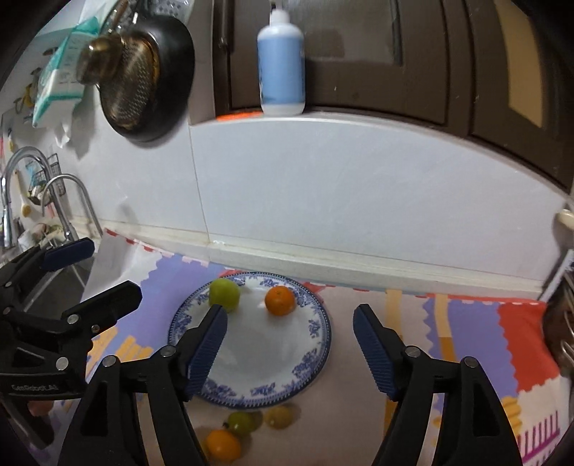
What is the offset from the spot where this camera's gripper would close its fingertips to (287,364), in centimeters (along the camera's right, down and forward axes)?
(-0.4, 10.4, 10.8)

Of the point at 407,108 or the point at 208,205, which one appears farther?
the point at 208,205

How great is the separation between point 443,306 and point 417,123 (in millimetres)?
284

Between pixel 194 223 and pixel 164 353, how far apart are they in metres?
0.331

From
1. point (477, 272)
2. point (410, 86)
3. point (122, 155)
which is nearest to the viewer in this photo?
point (410, 86)

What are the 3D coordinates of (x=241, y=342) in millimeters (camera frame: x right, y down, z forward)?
(-64, 125, 265)

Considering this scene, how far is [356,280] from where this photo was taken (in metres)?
0.327

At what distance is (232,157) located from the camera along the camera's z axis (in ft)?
0.913

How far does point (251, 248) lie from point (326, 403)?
0.847 feet

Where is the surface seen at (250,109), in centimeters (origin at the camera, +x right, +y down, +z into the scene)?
(-6.1, -21.4, 29.3)

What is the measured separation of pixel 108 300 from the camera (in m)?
0.083

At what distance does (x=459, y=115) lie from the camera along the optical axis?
0.687 feet

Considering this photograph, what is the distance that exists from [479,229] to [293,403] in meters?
0.341

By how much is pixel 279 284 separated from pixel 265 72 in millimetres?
303

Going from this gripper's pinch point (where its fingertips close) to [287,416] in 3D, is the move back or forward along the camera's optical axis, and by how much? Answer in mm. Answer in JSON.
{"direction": "forward", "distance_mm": 42}

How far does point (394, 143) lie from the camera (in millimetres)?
217

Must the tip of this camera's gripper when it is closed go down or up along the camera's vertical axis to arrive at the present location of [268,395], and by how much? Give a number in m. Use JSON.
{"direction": "down", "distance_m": 0.124}

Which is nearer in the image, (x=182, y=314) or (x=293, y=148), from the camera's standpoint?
(x=293, y=148)

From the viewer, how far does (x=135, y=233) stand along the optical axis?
0.415 meters

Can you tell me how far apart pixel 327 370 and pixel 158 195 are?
0.395 meters

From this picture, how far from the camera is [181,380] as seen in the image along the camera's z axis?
0.063 meters

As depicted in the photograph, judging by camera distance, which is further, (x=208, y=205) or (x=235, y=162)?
(x=208, y=205)

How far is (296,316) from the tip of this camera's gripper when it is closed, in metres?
0.177

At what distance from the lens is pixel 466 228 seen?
0.244 metres

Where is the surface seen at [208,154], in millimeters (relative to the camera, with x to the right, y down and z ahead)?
(-118, -132, 283)

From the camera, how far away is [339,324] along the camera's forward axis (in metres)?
0.286

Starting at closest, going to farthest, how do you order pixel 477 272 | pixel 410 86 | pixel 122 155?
pixel 410 86, pixel 477 272, pixel 122 155
